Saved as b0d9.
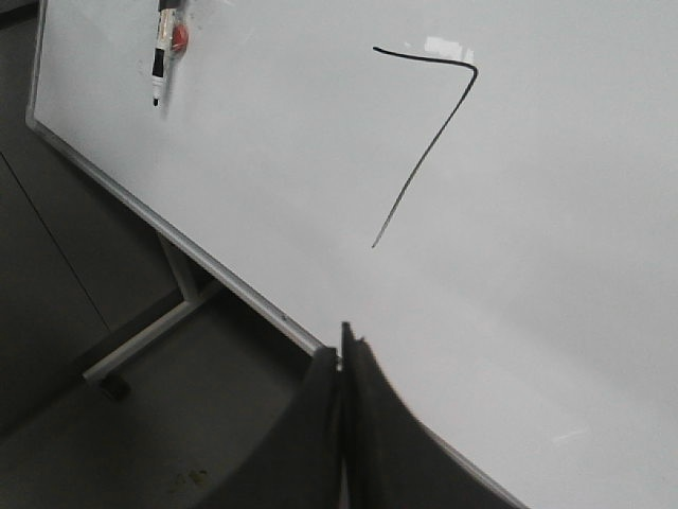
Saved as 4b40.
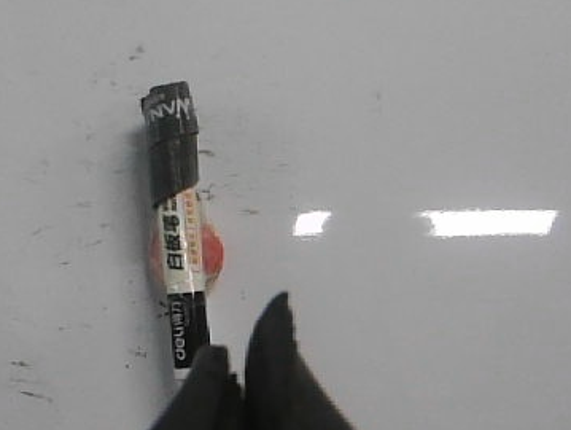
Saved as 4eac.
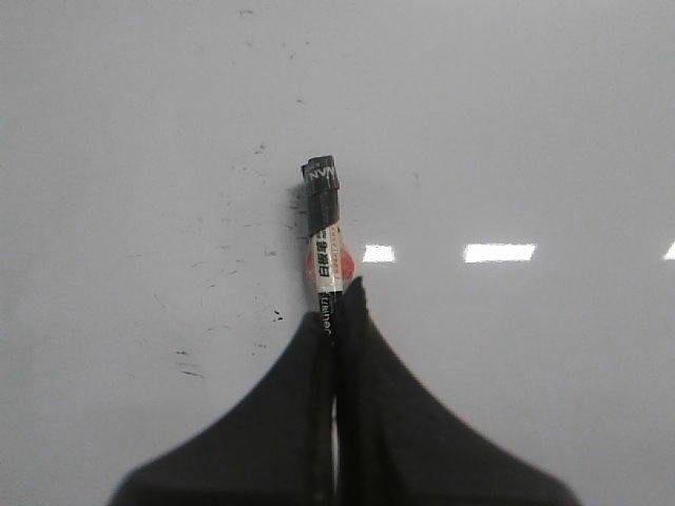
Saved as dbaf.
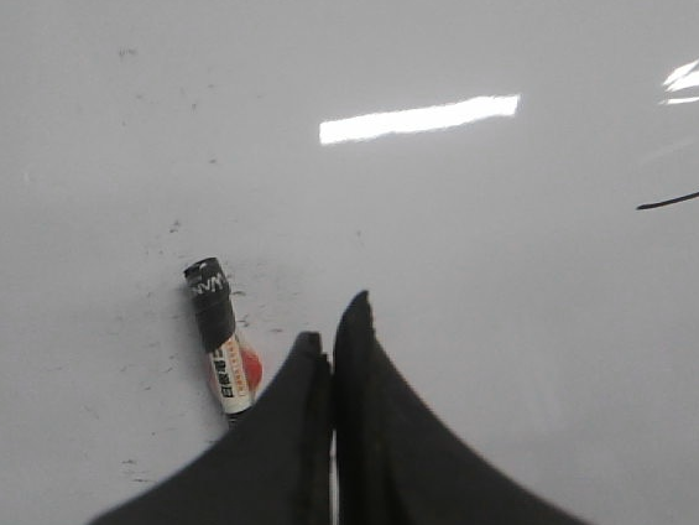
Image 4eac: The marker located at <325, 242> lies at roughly 10.6in from the camera.
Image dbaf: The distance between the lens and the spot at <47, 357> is 13.6in.
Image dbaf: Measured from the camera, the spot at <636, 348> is 14.6in away.
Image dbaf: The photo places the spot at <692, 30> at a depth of 13.2in.
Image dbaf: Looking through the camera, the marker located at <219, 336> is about 12.4in away.
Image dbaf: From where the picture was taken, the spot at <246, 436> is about 3.2in away.
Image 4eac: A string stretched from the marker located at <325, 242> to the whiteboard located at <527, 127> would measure 6.5in.
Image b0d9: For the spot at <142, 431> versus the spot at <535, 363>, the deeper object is the spot at <142, 431>.
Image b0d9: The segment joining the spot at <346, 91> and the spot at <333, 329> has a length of 8.2in.
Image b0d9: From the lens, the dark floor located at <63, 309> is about 42.9in away.
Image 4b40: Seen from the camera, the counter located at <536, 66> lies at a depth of 13.3in.
